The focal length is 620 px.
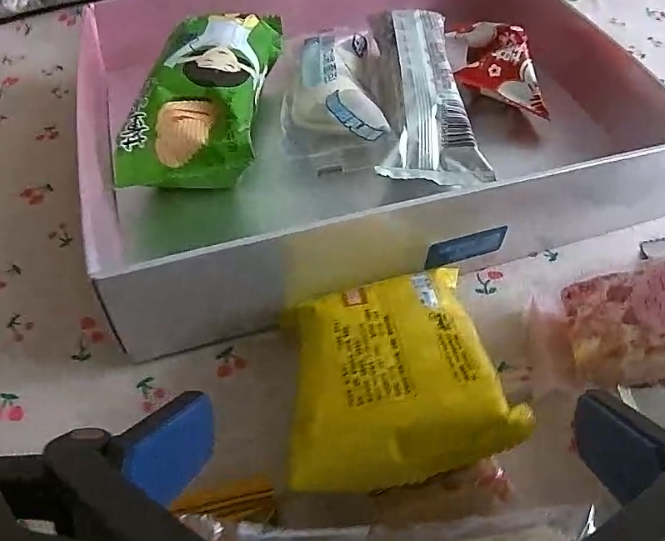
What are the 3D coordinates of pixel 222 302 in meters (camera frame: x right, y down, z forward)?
(-0.036, 0.010, 0.199)

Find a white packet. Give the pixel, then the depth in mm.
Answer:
[330,94], 262 mm

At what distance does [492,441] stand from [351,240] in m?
0.079

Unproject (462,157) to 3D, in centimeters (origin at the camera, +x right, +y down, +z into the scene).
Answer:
(5.3, -4.7, 24.8)

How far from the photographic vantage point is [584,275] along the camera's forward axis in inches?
9.20

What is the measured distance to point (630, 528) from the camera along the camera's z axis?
66 millimetres

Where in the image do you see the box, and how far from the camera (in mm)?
(401, 235), 202 mm

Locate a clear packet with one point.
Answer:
[442,529]

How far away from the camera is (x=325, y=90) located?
0.264 meters

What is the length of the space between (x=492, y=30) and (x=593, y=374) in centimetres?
19.7

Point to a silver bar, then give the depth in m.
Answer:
(427, 105), 0.254 m

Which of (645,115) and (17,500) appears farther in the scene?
(645,115)

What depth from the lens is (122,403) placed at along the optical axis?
0.202m

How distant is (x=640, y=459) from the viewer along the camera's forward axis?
0.100m

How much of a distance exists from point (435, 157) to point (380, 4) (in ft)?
0.487

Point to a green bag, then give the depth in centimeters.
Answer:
(192, 105), 23.9 centimeters

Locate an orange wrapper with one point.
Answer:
[226, 500]

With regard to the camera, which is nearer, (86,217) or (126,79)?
(86,217)

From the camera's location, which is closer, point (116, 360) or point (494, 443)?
point (494, 443)

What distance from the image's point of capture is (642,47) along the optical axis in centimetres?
36.7

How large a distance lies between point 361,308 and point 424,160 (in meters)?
0.090

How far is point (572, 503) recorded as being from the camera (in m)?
0.173

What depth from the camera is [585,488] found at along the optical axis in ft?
0.579
